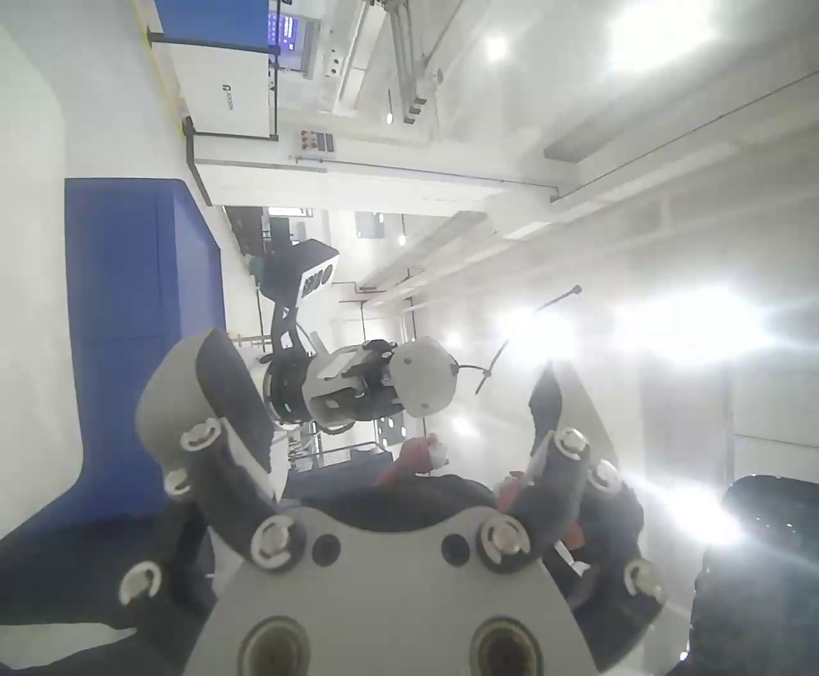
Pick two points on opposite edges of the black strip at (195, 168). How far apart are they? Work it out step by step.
Physical size ≈ 102.9 cm
Opposite edges: (184, 120), (203, 198)
Size in the image = √((203 − 184)² + (198 − 120)²) = 80 px
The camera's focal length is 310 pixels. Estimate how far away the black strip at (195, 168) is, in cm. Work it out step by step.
Depth = focal length × physical size / size in the image = 310 × 102.9 / 80 = 398.7 cm
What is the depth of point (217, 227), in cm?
534.8
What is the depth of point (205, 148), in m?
3.862
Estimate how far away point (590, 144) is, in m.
5.671
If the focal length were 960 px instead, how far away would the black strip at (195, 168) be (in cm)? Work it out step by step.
Depth = focal length × physical size / size in the image = 960 × 102.9 / 80 = 1234.8 cm
